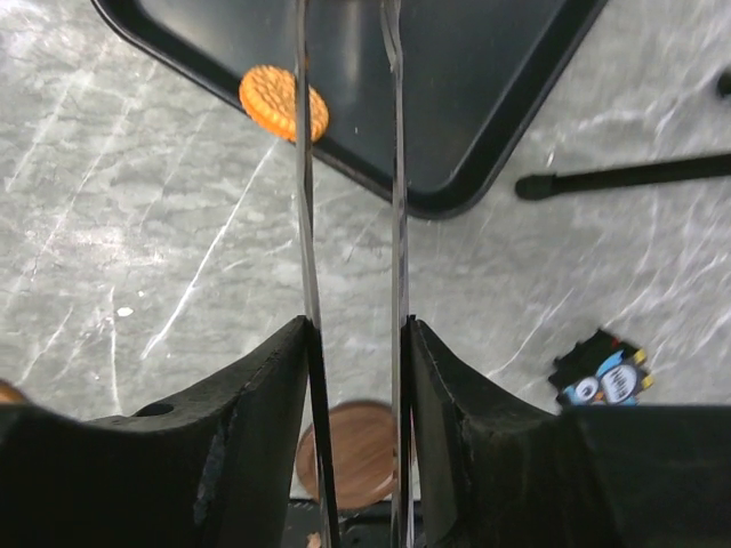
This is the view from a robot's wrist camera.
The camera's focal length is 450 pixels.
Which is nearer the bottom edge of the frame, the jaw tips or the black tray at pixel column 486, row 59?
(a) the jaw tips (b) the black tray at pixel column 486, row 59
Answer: (a)
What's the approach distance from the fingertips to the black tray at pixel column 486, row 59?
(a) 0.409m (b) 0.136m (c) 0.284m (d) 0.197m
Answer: (d)
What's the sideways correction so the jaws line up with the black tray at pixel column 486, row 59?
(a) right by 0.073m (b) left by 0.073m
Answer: (a)
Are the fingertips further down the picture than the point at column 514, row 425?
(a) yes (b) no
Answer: (b)
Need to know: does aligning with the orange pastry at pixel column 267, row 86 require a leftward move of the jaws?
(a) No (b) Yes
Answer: (b)
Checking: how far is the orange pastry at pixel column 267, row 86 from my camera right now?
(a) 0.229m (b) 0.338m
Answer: (a)
